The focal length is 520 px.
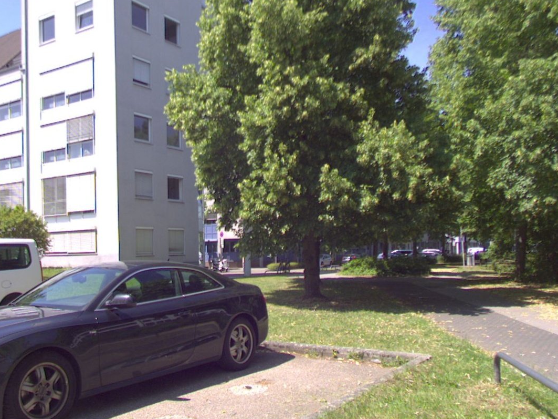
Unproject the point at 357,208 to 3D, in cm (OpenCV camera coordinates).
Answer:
(173, 1, 1236)

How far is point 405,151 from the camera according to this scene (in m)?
12.4

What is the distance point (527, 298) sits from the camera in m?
15.7

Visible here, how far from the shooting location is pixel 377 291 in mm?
19255

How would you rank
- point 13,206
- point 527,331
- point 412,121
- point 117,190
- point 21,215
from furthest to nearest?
point 13,206 > point 117,190 > point 21,215 > point 412,121 > point 527,331

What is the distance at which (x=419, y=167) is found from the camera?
11.9 meters

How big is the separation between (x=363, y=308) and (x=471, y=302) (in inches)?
121

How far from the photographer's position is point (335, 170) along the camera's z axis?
39.1 feet

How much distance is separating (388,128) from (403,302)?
472 centimetres

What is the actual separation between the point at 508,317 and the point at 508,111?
18.6 feet

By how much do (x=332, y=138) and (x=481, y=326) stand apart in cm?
535

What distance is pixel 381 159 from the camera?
12017mm

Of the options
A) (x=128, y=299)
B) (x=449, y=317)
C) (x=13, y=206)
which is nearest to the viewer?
(x=128, y=299)

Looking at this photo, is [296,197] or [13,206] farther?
[13,206]

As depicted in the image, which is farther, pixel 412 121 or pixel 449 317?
pixel 412 121

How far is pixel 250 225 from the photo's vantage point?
14.6 metres

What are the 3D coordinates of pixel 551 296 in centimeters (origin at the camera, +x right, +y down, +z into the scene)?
(753, 241, 1620)

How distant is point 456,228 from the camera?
1403 centimetres

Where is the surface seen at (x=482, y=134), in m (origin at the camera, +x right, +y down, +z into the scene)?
(5.09, -1.84, 14.70)

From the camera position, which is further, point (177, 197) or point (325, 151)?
point (177, 197)

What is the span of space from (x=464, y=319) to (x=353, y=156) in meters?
4.30

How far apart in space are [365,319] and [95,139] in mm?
20889

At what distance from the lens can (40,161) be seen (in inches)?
1149
